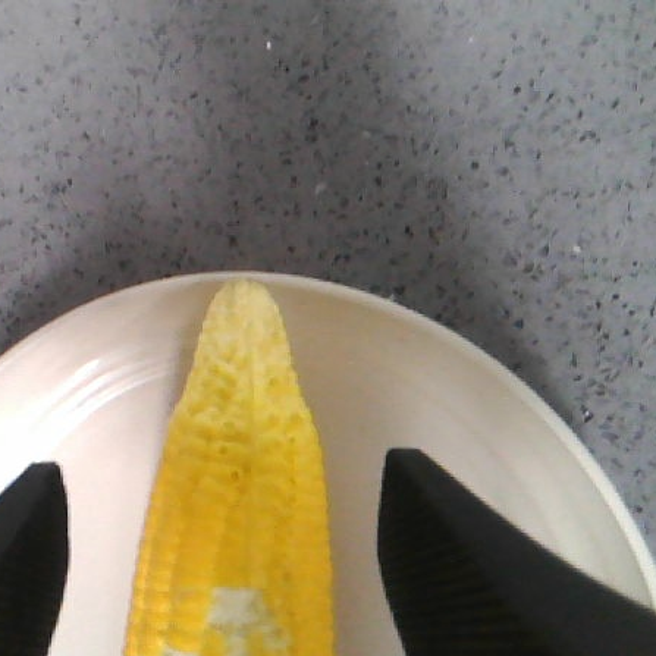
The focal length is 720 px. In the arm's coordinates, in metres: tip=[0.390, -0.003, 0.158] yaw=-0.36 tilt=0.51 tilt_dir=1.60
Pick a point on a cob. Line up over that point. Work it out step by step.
Cob: at (231, 617)
Going straight down, the gripper lands at: (243, 488)
Gap right in the picture ≈ -0.001 m
Gap up in the picture ≈ -0.022 m
Picture right, in the arm's axes = (cos(yaw), sin(yaw)) = (cos(-0.36), sin(-0.36)) = (0.936, -0.352)
Picture up, in the arm's axes = (-sin(yaw), cos(yaw)) = (0.352, 0.936)
Move = gap right · picture right + gap up · picture up = -0.001 · (0.936, -0.352) + (-0.022) · (0.352, 0.936) = (-0.009, -0.020) m
Goal = tip + move = (0.390, -0.003) + (-0.009, -0.020) = (0.381, -0.023) m
Distance to move = √((-0.009)² + (-0.020)²) = 0.022 m
Lined up before the move (within 0.02 m)? 0.022 ≥ 0.02, so no
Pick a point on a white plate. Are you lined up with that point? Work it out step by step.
White plate: at (81, 396)
Going straight down, the gripper lands at: (243, 488)
Gap right in the picture ≈ -0.047 m
Gap up in the picture ≈ 0.017 m
Picture right, in the arm's axes = (cos(yaw), sin(yaw)) = (cos(-0.36), sin(-0.36)) = (0.936, -0.352)
Picture up, in the arm's axes = (-sin(yaw), cos(yaw)) = (0.352, 0.936)
Move = gap right · picture right + gap up · picture up = -0.047 · (0.936, -0.352) + 0.017 · (0.352, 0.936) = (-0.038, 0.032) m
Goal = tip + move = (0.390, -0.003) + (-0.038, 0.032) = (0.352, 0.029) m
Distance to move = √((-0.038)² + 0.032²) = 0.050 m
Lined up (within 0.02 m)? 0.050 ≥ 0.02, so no
